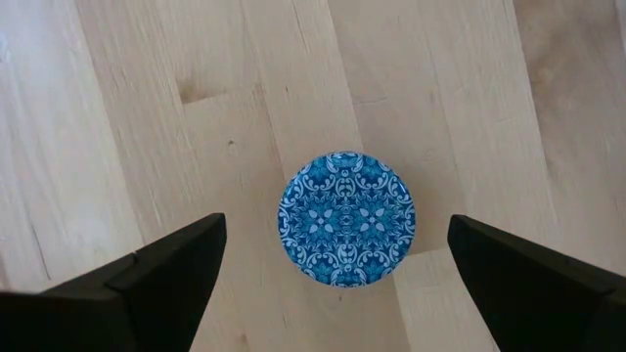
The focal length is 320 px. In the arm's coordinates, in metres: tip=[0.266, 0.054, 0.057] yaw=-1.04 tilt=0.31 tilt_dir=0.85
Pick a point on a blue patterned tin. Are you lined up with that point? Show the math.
Blue patterned tin: at (347, 217)
Where the gripper would land: (343, 213)
Gap right in the image ≈ 0.003 m
Gap up in the image ≈ -0.002 m
Image right, in the arm's axes = (cos(yaw), sin(yaw)) = (cos(-1.04), sin(-1.04)) = (0.506, -0.862)
Image up, in the arm's axes = (-sin(yaw), cos(yaw)) = (0.862, 0.506)
Move = gap right * image right + gap up * image up = 0.003 * (0.506, -0.862) + (-0.002) * (0.862, 0.506) = (0.000, -0.004) m
New position = tip + move = (0.266, 0.054) + (0.000, -0.004) = (0.266, 0.050) m
Length of the move = sqrt(0.000^2 + (-0.004)^2) = 0.004 m
Lined up (within 0.02 m)? 0.004 < 0.02, so yes
